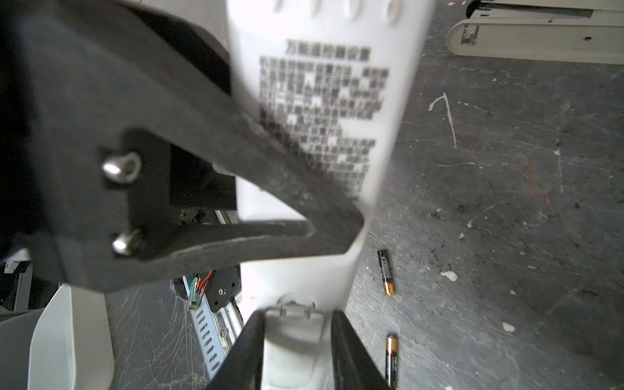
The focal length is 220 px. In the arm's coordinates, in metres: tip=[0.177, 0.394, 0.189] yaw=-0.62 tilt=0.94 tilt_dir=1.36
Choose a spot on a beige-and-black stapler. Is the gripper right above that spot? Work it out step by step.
Beige-and-black stapler: pixel (533, 36)
Where the gripper would land: (295, 320)
Offset right in the picture ~ 0.187 m
Offset up in the picture ~ 0.228 m
Picture right, in the arm's axes = (cos(yaw), sin(yaw)) = (cos(-0.62), sin(-0.62)) = (0.814, -0.581)
Picture up, in the arm's axes = (-sin(yaw), cos(yaw)) = (0.581, 0.814)
Move = offset right * picture right + offset up * picture up = 0.187 * (0.814, -0.581) + 0.228 * (0.581, 0.814) = (0.285, 0.077) m
New position = tip + move = (0.177, 0.394) + (0.285, 0.077) = (0.462, 0.471) m
Distance to move = sqrt(0.285**2 + 0.077**2) = 0.295 m
Lined up (within 0.02 m)? 0.295 >= 0.02, so no
